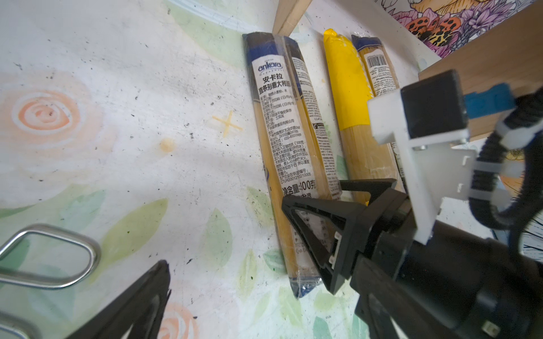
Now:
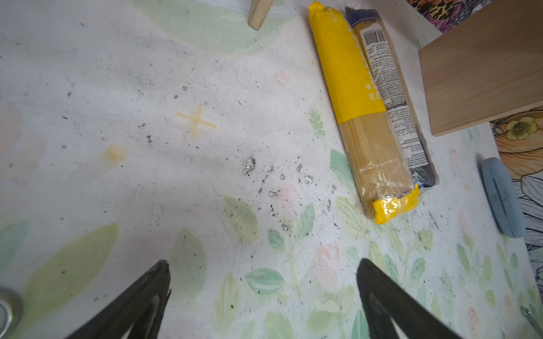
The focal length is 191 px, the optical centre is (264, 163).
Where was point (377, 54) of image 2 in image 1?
[379, 75]
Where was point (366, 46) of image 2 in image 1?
[370, 68]
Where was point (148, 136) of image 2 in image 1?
[191, 133]
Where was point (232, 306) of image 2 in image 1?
[251, 277]
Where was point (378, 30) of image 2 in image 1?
[380, 55]
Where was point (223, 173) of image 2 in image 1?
[247, 168]
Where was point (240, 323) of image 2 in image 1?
[258, 293]
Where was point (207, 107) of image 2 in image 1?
[236, 113]
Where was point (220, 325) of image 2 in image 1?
[242, 291]
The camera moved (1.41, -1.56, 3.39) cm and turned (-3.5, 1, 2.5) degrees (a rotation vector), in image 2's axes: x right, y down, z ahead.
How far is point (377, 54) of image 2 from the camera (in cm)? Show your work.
Match in image 1: (379, 75)
Lens distortion: small, but non-square pixels can throw off triangulation
Estimated depth ≈ 28.3 cm
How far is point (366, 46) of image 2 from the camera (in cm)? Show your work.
Match in image 1: (370, 68)
Lens distortion: small, but non-square pixels can throw off triangulation
Estimated depth ≈ 28.7 cm
